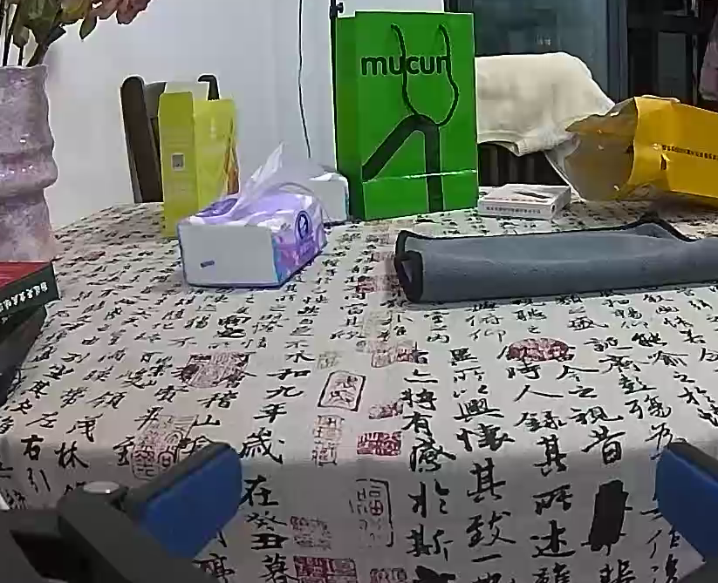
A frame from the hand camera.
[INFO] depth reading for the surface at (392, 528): 31.3cm.
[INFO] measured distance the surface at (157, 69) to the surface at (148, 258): 73.7cm.
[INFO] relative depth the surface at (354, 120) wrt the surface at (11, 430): 46.4cm.
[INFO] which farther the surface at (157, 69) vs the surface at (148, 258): The surface at (157, 69).
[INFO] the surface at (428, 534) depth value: 31.1cm.
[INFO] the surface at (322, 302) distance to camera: 53.0cm.
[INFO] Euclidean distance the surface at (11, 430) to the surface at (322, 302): 26.9cm.
